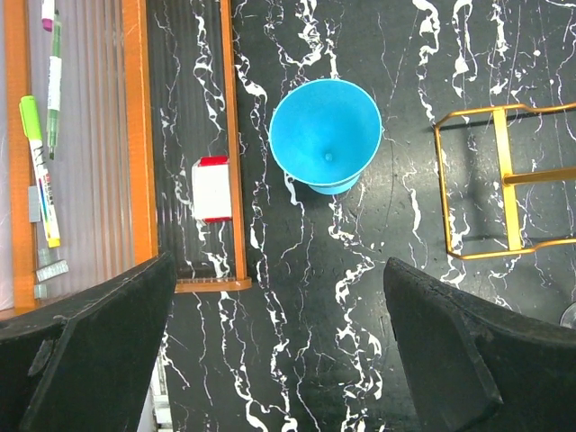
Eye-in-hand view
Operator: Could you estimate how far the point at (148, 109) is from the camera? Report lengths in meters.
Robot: Looks like 0.306 meters.
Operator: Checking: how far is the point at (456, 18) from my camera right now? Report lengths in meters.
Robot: About 0.404 meters.
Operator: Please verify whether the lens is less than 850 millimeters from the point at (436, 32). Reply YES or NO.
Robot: YES.
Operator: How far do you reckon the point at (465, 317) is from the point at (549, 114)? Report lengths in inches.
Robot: Roughly 16.6 inches in a straight line.
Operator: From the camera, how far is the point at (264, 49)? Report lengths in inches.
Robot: Depth: 17.4 inches.
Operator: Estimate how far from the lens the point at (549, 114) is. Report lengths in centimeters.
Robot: Around 38.9 centimeters.
